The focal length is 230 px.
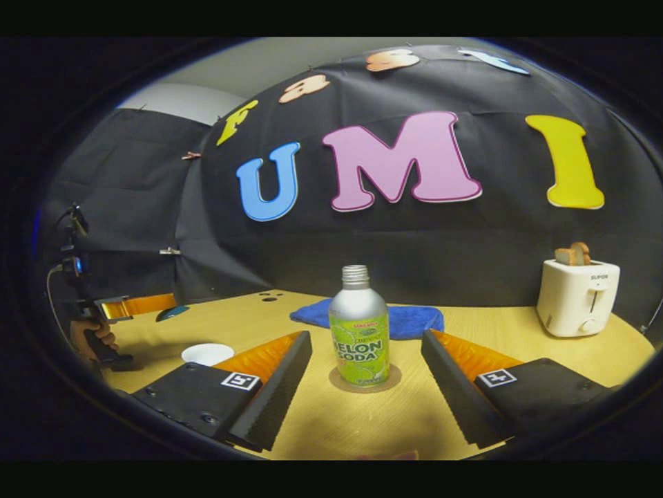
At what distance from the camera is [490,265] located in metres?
0.371

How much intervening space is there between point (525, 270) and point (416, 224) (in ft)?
0.894

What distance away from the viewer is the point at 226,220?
0.769 m

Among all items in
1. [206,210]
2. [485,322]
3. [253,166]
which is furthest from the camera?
[206,210]

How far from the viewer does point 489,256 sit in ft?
1.208

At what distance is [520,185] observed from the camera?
11.74 inches

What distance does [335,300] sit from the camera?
22.1cm

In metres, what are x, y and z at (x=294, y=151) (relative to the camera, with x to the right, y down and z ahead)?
(-0.117, -0.321, 0.578)

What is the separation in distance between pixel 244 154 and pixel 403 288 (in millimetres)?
728

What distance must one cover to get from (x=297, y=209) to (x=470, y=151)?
468mm

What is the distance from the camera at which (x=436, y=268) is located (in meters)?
0.441

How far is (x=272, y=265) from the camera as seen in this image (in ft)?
2.337

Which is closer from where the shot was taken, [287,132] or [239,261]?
[287,132]

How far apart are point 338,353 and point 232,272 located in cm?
66.5

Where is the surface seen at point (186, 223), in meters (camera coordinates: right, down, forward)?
(-0.677, -0.138, 0.852)

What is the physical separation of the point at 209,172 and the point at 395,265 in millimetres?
881

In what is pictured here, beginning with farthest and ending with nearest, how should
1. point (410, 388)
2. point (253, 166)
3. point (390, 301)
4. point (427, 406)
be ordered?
point (253, 166)
point (390, 301)
point (410, 388)
point (427, 406)

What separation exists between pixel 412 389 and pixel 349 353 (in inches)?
3.95

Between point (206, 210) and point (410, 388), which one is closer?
point (410, 388)

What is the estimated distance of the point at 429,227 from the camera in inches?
16.83

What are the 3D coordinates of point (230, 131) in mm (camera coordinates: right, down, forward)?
(-456, -565, 742)

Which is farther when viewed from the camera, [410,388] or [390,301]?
[390,301]

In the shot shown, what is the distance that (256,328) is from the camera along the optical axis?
0.444 metres
